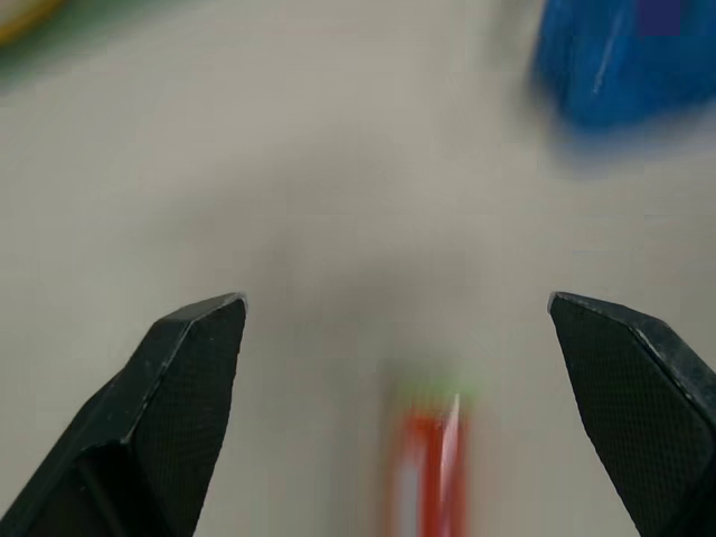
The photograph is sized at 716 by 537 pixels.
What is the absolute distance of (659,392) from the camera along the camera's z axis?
6.6 centimetres

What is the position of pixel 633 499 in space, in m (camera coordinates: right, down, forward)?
(0.045, 0.038, 0.072)

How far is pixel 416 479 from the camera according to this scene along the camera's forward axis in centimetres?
17.7

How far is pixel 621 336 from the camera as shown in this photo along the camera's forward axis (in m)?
0.07

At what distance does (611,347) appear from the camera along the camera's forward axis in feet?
0.26

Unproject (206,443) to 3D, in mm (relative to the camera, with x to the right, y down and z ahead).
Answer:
(-26, 30, 76)

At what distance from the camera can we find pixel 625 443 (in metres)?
0.07

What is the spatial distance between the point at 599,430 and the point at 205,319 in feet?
0.25

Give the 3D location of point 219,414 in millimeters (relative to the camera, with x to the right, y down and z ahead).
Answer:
(-26, 28, 83)

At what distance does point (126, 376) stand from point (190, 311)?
0.79 inches

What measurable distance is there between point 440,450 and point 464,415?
0.057ft

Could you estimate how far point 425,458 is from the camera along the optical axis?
164 millimetres

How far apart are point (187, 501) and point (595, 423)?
2.91 inches

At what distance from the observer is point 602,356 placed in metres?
0.08

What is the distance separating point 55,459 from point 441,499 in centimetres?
13.7

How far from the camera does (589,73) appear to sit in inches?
8.57

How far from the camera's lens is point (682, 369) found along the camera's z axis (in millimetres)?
64
